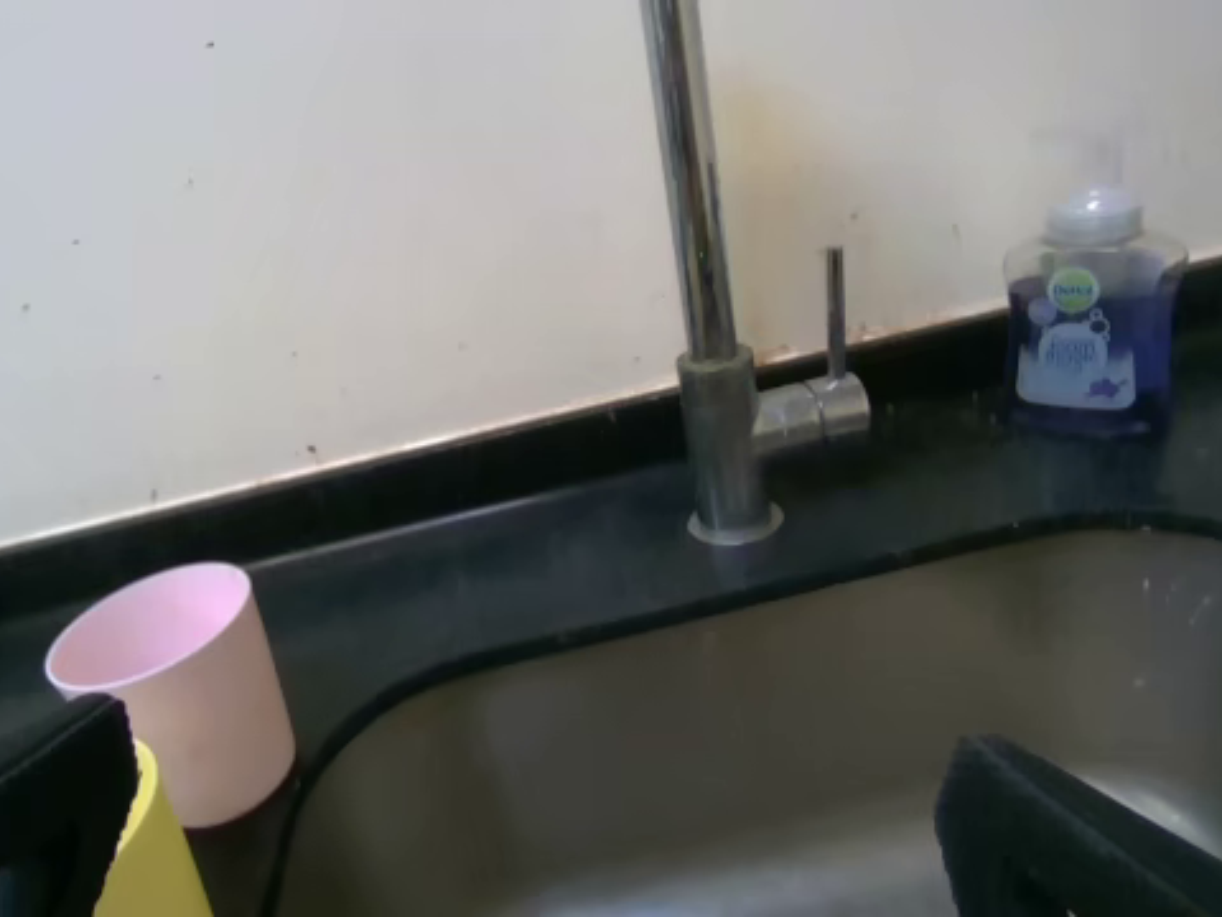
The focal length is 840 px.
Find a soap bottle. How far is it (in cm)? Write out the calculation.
Position in the image: (1090, 278)
Endpoints: (1076, 434), (1104, 189)
Size in pixels = sqrt((1104 - 1076)^2 + (434 - 189)^2) = 247 px
Real size ≈ 11.7 cm
Depth = focal length * real size / size in pixels = 840 * 11.7 / 247 = 39.8 cm
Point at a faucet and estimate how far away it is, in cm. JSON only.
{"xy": [747, 424], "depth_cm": 37.5}
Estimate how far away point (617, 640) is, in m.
0.355
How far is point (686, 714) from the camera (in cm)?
36.2
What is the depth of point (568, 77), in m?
0.415
